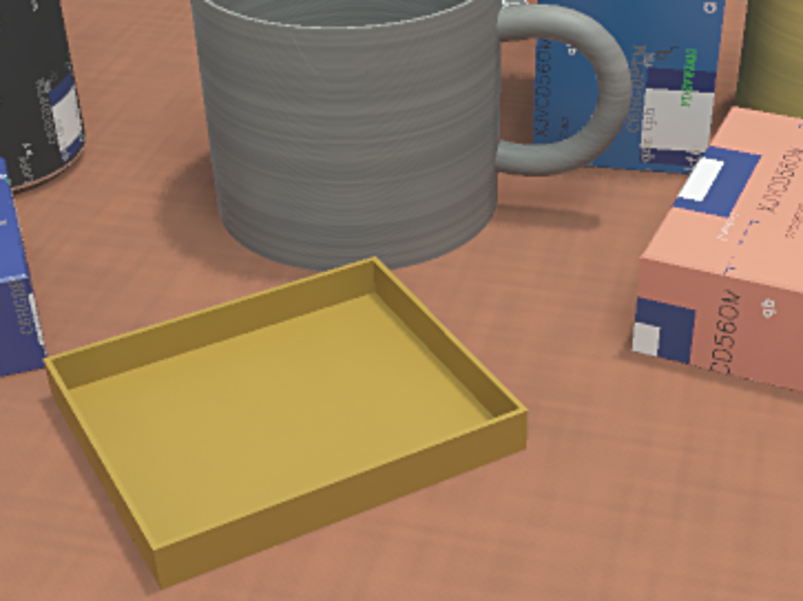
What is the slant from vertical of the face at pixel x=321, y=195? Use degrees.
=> 1
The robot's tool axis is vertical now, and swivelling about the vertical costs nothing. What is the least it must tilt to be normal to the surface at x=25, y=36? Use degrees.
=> 90
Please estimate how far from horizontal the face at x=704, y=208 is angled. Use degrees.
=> 0
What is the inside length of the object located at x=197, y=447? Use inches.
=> 4
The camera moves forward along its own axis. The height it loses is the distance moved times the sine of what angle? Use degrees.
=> 34
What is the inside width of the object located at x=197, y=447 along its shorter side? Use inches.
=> 3
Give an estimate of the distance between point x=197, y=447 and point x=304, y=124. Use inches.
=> 4
